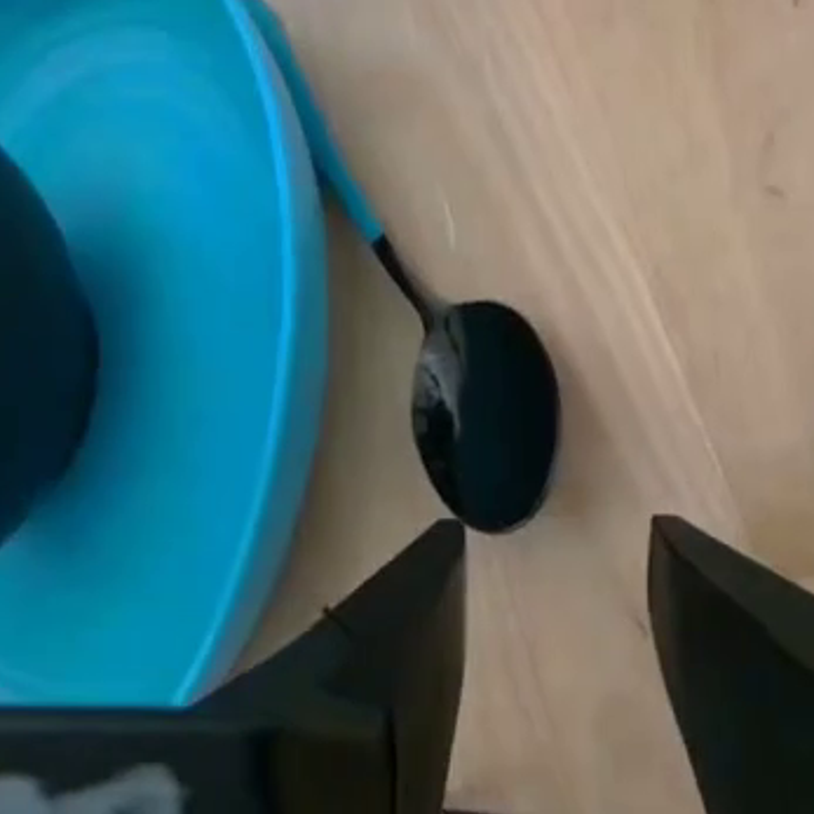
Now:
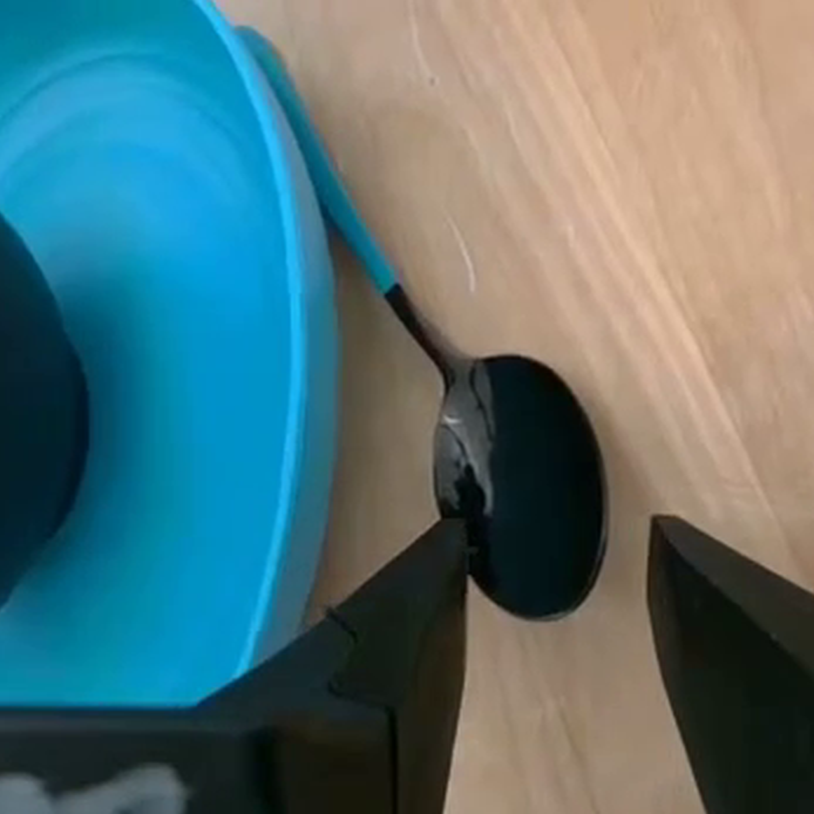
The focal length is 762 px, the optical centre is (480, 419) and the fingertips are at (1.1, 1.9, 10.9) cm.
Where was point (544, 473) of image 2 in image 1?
[506, 403]
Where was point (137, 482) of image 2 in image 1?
[140, 421]
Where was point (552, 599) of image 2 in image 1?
[510, 510]
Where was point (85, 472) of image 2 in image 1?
[93, 411]
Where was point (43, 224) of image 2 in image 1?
[57, 175]
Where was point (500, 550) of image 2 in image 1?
[466, 474]
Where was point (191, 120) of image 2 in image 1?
[197, 82]
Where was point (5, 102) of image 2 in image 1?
[22, 59]
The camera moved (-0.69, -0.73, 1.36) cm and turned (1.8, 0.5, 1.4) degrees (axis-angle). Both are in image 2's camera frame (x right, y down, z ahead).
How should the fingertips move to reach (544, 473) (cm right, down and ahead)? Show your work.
Same point in image 1: (506, 403)
Lens distortion: small
With the camera's turn undone = (506, 403) rotated by (-1.8, -0.5, -1.4) degrees = (499, 426)
Parallax in y = 426 − 473 = -47 px
Pixels from centre = 426 − 419 = 7 px
Depth = (focal length × move down − pixels from centre × move ahead) / parallax = (762 × (-0.73) − 7 × 1.36) / (-47) = (-556.26 − 9.52) / (-47) = -565.78 / (-47) = 12.0 cm
Right of the camera = (x − centre x) × depth / focal length = (544 − 480) × 12.0 / 762 = 1.0 cm
Down from the camera = (y − centre y) × depth / focal length = (473 − 419) × 12.0 / 762 = 0.9 cm
From the fingertips = (right, down, depth) − fingertips = (1.0, 0.9, 12.0) − (1.1, 1.9, 10.9) = (-0.1, -1.0, 1.1) cm
Is that point where the fingertips would close? maybe
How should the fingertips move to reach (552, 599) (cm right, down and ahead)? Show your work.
Same point in image 1: (510, 510)
Lens distortion: small
With the camera's turn undone = (510, 510) rotated by (-1.8, -0.5, -1.4) degrees = (506, 534)
Parallax in y = 534 − 599 = -65 px
Pixels from centre = 534 − 419 = 115 px
Depth = (focal length × move down − pixels from centre × move ahead) / parallax = (762 × (-0.73) − 115 × 1.36) / (-65) = (-556.26 − 156.4) / (-65) = -712.66 / (-65) = 11.0 cm
Right of the camera = (x − centre x) × depth / focal length = (552 − 480) × 11.0 / 762 = 1.0 cm
Down from the camera = (y − centre y) × depth / focal length = (599 − 419) × 11.0 / 762 = 2.6 cm
From the fingertips = (right, down, depth) − fingertips = (1.0, 2.6, 11.0) − (1.1, 1.9, 10.9) = (-0.1, 0.7, 0.1) cm
Is that point where the fingertips would close? yes
